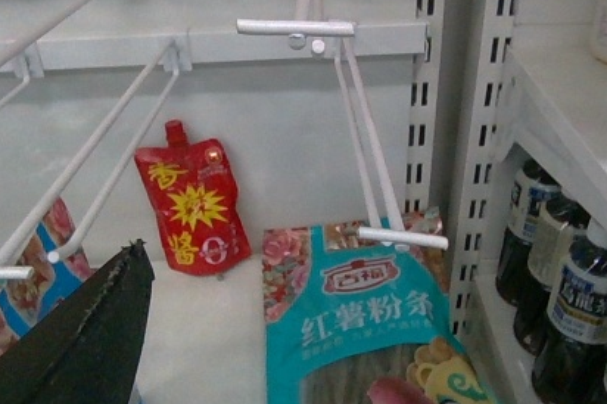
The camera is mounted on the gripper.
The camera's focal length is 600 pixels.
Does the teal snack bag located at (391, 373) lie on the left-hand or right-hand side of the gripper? I'm going with right.
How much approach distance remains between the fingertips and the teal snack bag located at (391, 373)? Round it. 25 cm more.
